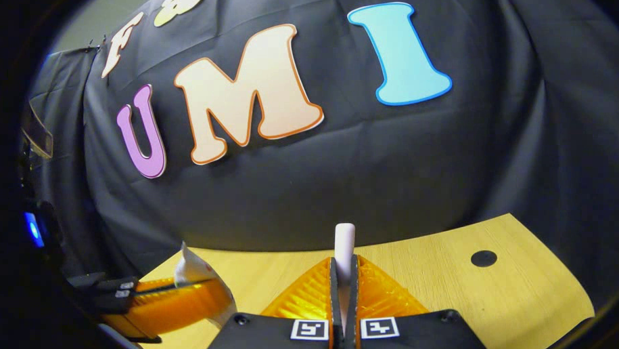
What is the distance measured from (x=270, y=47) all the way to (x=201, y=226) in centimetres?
59.5

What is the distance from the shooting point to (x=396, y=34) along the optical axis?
35.3 centimetres

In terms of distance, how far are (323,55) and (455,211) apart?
50.1 cm

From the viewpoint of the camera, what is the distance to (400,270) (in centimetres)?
35.1

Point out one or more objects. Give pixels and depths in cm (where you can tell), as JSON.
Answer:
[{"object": "tube", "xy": [191, 270]}, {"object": "toothbrush", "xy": [344, 242], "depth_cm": 13.8}]

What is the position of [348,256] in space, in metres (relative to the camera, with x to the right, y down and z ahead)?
(0.025, 0.063, 0.135)

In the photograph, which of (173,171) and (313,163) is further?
(173,171)

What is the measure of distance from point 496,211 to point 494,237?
0.130 metres

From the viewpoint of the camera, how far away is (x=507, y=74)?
290 millimetres

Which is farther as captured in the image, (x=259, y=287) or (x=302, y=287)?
(x=259, y=287)

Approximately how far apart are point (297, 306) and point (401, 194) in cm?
40.5

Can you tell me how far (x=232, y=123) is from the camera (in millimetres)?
484

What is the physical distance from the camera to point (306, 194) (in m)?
0.490

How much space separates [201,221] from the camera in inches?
23.61

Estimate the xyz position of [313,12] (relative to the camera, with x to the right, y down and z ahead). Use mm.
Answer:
(-12, -435, 382)

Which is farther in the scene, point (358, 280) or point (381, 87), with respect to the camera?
point (381, 87)

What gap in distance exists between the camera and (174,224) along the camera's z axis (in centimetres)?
64.0

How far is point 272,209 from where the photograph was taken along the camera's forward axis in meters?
0.523
